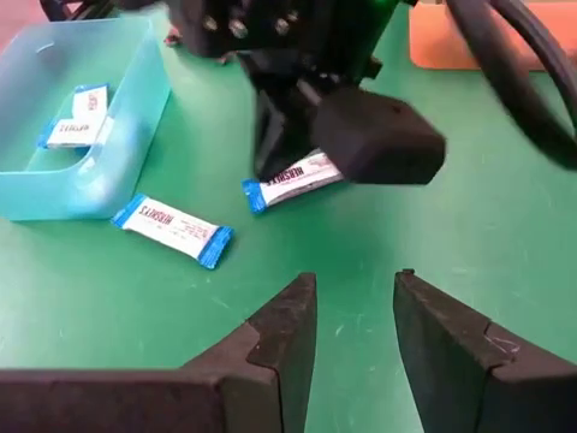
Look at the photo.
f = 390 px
1. Is pixel [210, 123] less than 800 millimetres out from the lens?
(A) No
(B) Yes
B
2. Is pixel [255, 187] less than 600 millimetres out from the lens?
(A) Yes
(B) No
A
3. Is pixel [309, 223] less than 400 millimetres out from the lens?
(A) No
(B) Yes
B
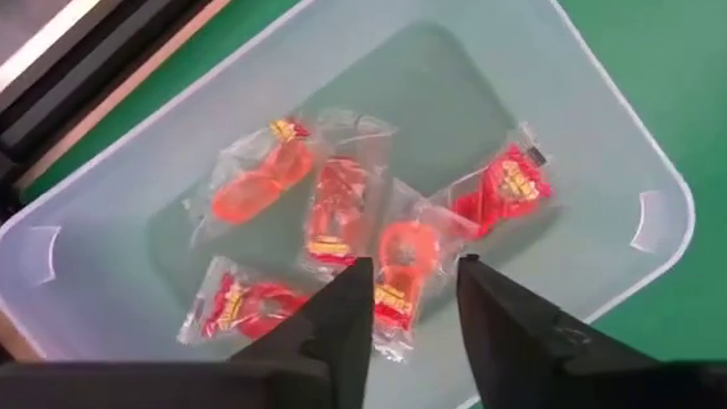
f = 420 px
4. Is pixel [288, 302] less than 400 millimetres out from the lens?
(A) No
(B) Yes
B
5. Is pixel [148, 196] less than 120 millimetres out from the lens?
(A) No
(B) Yes
A
6. Is pixel [256, 286] less than 100 millimetres out from the lens?
(A) No
(B) Yes
A
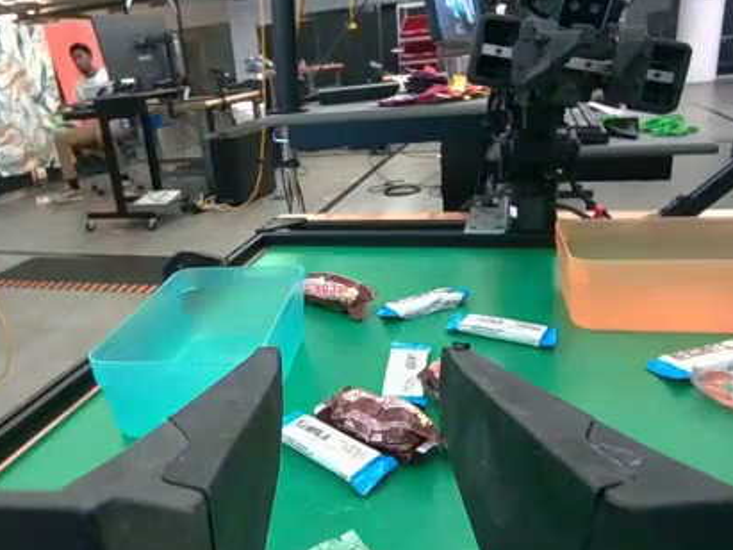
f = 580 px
7. Is pixel [304, 541] less than 100 millimetres out from the lens?
(A) No
(B) Yes
A
8. Is pixel [36, 31] less than 2600 millimetres out from the lens?
(A) No
(B) Yes
A
9. Is pixel [239, 136] less than 2000 millimetres out from the lens?
(A) Yes
(B) No
B
